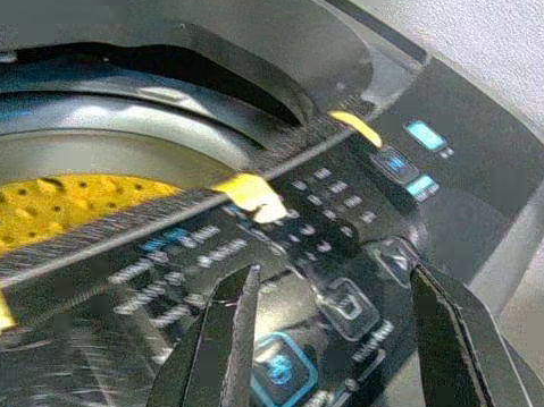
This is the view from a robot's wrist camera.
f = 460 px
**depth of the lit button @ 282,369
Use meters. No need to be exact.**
The lit button @ 282,369 sits about 0.12 meters away.

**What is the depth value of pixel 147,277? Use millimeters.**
I'd estimate 124 millimeters.

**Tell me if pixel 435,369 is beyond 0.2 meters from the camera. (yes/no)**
No.

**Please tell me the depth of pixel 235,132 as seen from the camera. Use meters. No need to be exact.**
0.44 meters, roughly.

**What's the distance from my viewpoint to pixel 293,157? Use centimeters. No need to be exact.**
Around 18 centimeters.

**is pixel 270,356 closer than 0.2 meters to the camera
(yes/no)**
Yes.

